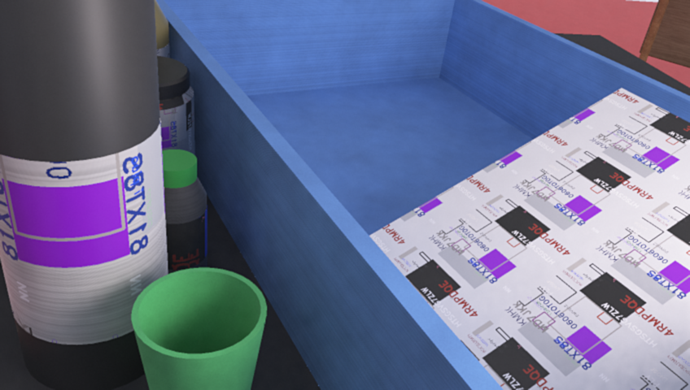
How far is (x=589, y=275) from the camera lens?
0.395 metres

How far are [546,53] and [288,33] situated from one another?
0.292 metres

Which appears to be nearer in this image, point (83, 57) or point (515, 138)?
point (83, 57)

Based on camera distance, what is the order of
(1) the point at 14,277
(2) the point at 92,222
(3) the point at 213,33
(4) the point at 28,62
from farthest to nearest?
(3) the point at 213,33 > (1) the point at 14,277 > (2) the point at 92,222 > (4) the point at 28,62

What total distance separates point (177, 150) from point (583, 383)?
0.966 feet

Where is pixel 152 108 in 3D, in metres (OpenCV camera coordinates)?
(-0.095, -0.043, 0.308)

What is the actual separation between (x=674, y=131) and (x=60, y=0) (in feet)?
1.412

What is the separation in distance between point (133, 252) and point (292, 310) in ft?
0.388

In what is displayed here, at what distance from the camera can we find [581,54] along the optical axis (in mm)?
645

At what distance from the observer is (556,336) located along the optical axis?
0.368 metres

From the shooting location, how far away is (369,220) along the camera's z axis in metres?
0.543

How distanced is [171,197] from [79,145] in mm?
135

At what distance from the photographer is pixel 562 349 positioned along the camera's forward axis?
1.187 feet

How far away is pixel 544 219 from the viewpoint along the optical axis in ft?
1.423

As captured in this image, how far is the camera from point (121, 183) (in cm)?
30.3

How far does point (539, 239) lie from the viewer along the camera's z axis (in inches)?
16.62

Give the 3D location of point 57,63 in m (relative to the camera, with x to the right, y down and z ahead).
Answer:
(-0.120, -0.055, 0.259)

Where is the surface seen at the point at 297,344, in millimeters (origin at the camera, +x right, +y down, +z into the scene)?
(-31, 98, 408)

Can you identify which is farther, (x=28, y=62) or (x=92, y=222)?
(x=92, y=222)

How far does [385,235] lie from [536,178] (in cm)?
12.2

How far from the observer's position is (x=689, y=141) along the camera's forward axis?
1.522ft

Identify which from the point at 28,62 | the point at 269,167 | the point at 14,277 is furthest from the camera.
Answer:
the point at 269,167
